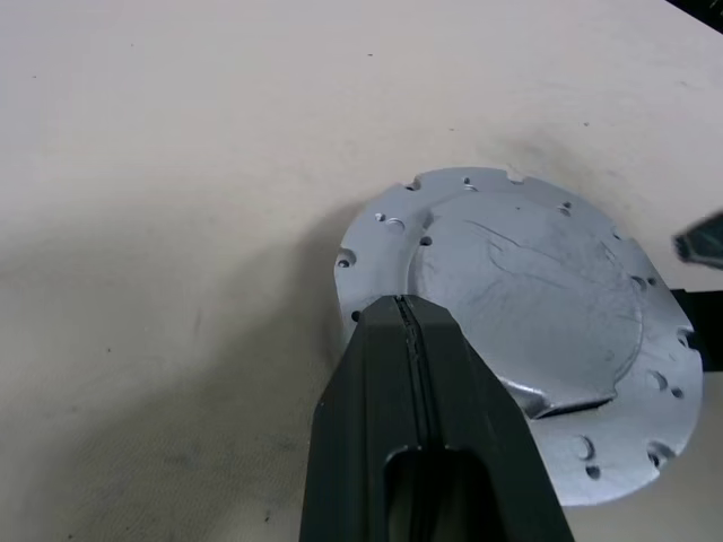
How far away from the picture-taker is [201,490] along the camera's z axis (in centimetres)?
10.3

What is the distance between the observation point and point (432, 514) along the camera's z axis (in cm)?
6.3

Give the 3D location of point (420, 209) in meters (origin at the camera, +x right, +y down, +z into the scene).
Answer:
(0.017, -0.018, 0.126)

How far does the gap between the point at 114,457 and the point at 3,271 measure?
60 mm

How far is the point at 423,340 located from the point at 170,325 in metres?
0.08

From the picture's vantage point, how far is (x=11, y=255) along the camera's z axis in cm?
12.1

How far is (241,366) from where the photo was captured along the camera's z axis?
0.12 m

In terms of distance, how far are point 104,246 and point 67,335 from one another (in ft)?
0.09

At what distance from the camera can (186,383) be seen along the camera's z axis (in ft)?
0.38

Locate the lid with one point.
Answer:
(532,299)

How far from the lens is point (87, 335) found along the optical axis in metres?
0.12

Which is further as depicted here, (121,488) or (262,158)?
(262,158)

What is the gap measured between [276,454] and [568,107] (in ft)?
0.76

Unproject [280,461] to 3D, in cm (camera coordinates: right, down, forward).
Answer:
(-2.0, 4.7, 11.0)

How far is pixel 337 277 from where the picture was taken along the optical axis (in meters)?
0.11

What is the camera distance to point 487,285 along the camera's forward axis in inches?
4.38

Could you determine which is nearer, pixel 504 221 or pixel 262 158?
pixel 504 221
